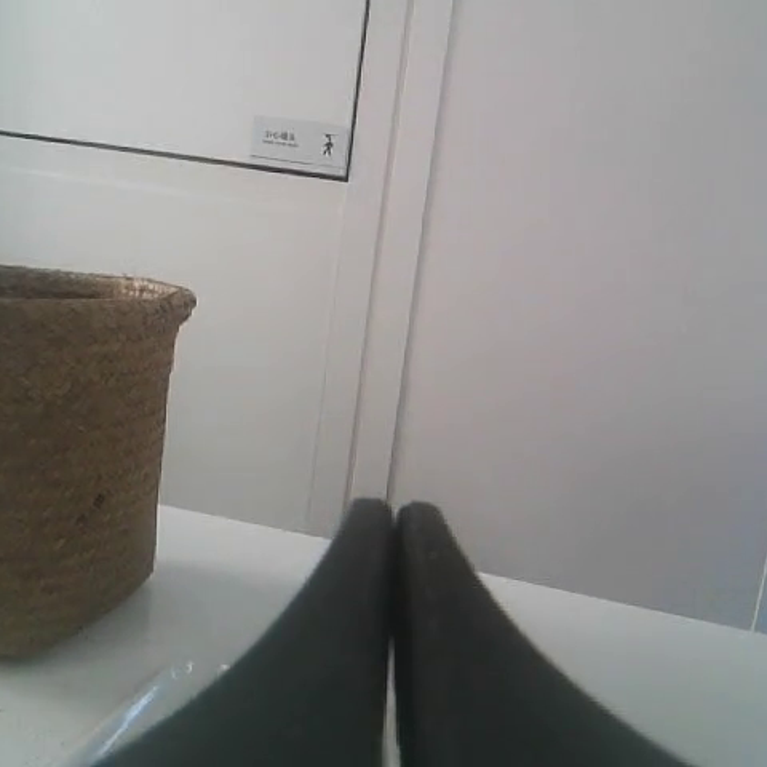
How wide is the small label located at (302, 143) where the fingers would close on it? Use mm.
67 millimetres
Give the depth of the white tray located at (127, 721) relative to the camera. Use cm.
49.5 centimetres
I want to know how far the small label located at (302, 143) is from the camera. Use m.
1.123 metres
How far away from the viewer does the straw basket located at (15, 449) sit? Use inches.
19.1 inches
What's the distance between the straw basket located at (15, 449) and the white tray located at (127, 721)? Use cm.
18.3 centimetres
